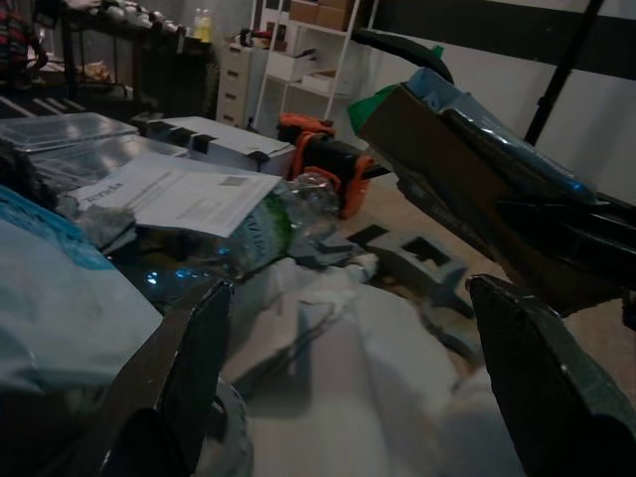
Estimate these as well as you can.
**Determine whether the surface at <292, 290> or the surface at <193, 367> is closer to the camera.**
The surface at <193, 367>.

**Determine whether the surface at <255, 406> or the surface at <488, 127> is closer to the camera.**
The surface at <488, 127>.

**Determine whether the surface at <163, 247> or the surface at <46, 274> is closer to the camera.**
The surface at <46, 274>.

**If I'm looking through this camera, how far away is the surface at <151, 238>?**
26.1 cm.

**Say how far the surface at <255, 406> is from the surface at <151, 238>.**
12.7 cm.

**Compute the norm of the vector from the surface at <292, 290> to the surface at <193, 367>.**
21.6 cm.

